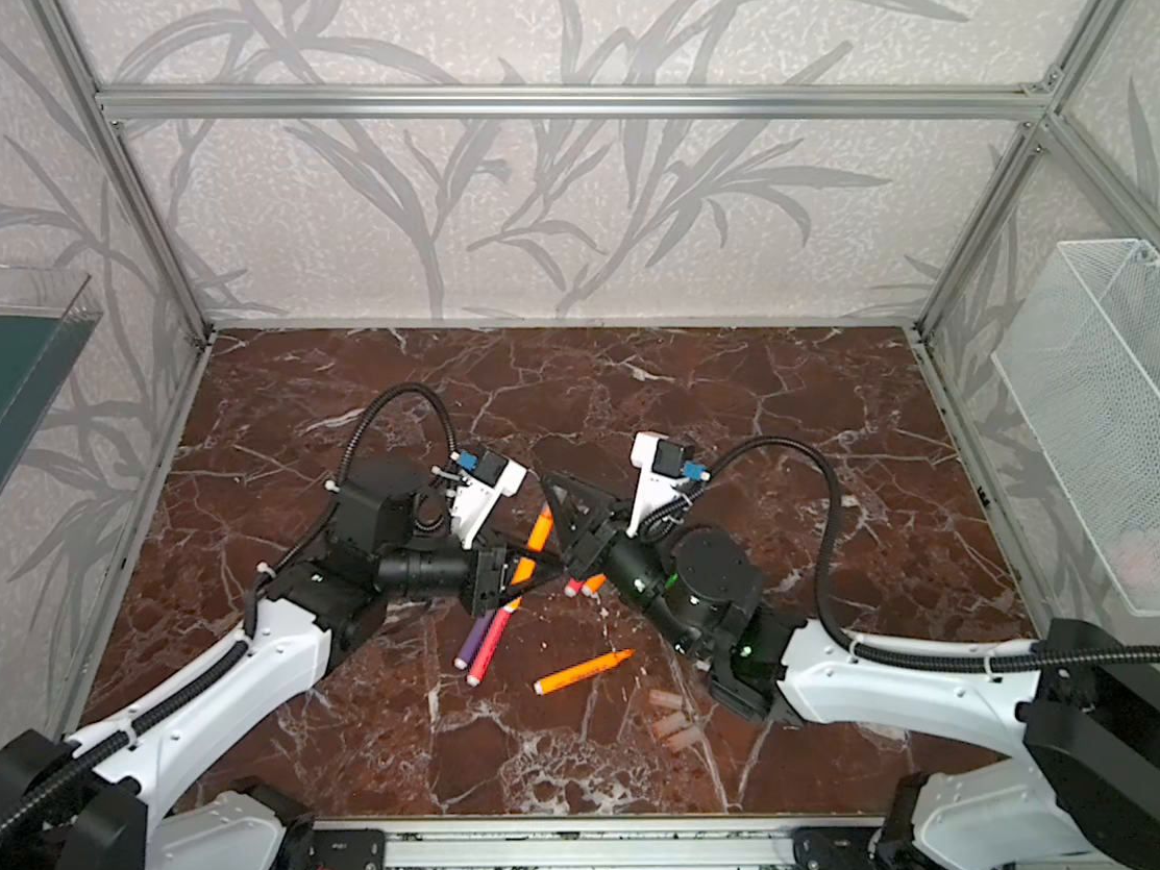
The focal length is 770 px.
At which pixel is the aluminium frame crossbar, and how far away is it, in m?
(116, 105), 0.956 m
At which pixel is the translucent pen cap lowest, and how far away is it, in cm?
(673, 726), 84.0 cm
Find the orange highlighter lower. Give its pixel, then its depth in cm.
(563, 676), 87.8 cm
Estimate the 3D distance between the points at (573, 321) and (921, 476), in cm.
56.6
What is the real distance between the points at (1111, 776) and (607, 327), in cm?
91.1
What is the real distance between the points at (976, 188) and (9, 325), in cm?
122.6
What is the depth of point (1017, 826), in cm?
54.3
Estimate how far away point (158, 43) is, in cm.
92.9
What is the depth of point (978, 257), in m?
1.14
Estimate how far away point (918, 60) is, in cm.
95.5
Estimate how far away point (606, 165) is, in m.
1.07
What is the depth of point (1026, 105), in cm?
96.5
